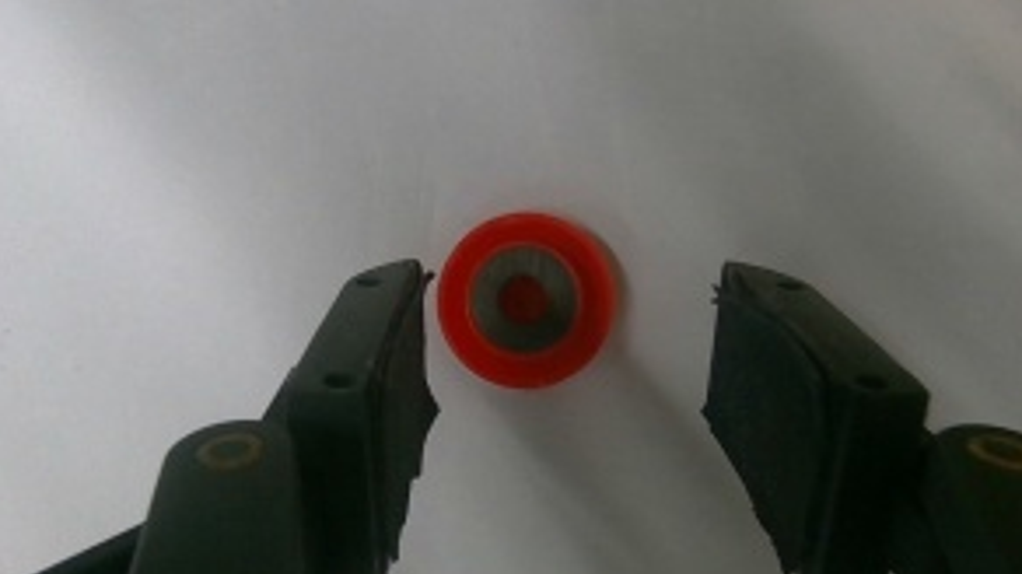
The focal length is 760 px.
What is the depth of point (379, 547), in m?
0.078
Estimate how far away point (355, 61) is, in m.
0.137
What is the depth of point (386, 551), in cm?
8.0
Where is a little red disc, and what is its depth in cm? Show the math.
Position in the image: (530, 292)
Endpoints: (439, 301), (614, 301)
Apparent size = 614 - 439 = 175 px
Real size ~ 2.9 cm
Depth = focal length * real size / apparent size = 760 * 2.9 / 175 = 12.6 cm
